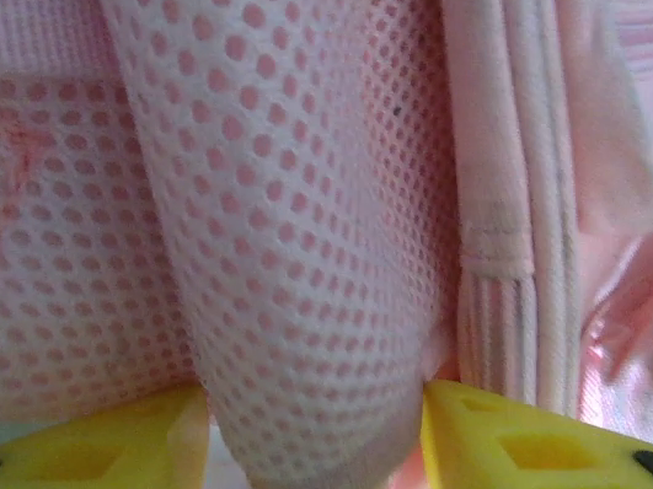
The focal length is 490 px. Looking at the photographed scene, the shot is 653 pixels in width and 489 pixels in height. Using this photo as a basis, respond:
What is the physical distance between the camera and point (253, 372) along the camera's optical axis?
6.5cm

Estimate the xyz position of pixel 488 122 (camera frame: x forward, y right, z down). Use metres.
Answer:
(0.082, 0.027, -0.021)

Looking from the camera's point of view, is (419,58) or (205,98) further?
(419,58)

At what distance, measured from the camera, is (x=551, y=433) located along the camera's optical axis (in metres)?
0.073

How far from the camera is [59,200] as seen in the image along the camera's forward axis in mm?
65

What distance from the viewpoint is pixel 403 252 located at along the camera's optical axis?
9.2 cm

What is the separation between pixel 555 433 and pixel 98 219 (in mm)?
73

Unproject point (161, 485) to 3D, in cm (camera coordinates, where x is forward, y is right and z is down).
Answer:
(6.7, -2.3, 3.4)

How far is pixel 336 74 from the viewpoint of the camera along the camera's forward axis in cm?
6.2

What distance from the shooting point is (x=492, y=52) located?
0.255 feet

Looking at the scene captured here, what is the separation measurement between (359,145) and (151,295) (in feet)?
0.130

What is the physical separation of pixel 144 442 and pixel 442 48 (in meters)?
0.081

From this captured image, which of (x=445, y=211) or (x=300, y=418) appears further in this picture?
(x=445, y=211)

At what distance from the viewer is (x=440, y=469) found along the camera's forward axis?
82mm

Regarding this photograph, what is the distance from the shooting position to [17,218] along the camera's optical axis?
62mm

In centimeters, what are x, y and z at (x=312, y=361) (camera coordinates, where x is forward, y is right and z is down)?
(6.4, -0.2, 1.5)

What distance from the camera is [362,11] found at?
0.070 m

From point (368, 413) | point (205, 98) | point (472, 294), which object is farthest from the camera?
point (472, 294)

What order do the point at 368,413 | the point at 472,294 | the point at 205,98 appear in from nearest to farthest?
1. the point at 205,98
2. the point at 368,413
3. the point at 472,294

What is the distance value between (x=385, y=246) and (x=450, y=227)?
0.025 metres

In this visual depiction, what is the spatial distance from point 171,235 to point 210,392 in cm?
2.5

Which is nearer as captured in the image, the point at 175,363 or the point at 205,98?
the point at 205,98
